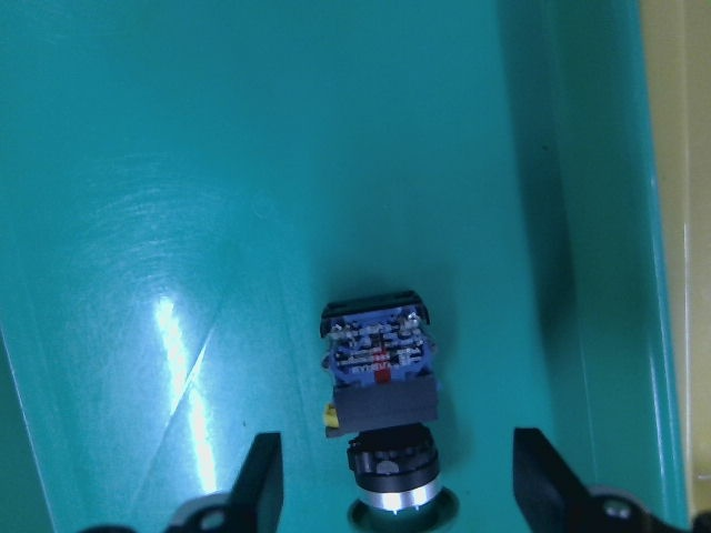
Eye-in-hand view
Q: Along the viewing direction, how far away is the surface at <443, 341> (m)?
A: ~0.192 metres
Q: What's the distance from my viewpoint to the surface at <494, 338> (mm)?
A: ~192 millimetres
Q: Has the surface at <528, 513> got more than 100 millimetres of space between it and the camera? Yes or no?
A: yes
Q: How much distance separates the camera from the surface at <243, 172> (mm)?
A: ~183 millimetres
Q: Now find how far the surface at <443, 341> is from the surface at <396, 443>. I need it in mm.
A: ~44 millimetres
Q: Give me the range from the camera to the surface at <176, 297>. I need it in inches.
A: ~7.4 inches
